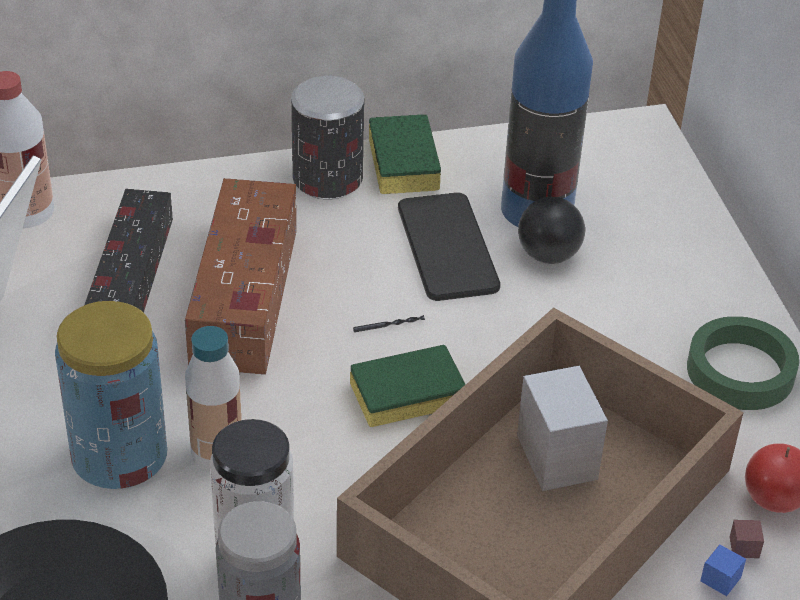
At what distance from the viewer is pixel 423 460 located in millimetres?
1426

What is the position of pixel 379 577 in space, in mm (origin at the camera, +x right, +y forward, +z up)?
(-17, 1374, -227)

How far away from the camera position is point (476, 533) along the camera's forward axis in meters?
1.422

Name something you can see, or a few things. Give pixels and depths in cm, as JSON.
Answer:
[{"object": "jar", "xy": [111, 394], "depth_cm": 136.5}]

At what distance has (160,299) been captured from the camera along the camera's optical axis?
1.628m

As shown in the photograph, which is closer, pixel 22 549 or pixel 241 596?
pixel 241 596

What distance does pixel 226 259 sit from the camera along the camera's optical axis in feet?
5.182

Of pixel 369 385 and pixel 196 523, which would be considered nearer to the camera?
pixel 196 523

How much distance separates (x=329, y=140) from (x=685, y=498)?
1.738 feet

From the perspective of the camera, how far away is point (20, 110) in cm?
162.2

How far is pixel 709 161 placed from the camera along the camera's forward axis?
1867 mm

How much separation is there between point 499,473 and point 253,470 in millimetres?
284

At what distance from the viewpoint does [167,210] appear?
1.683 metres

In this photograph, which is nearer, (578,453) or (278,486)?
(278,486)

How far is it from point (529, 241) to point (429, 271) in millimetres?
103

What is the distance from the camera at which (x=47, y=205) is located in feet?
5.581

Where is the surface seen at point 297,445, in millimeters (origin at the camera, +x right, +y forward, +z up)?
(-91, 1493, -129)

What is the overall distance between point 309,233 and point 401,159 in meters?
0.131
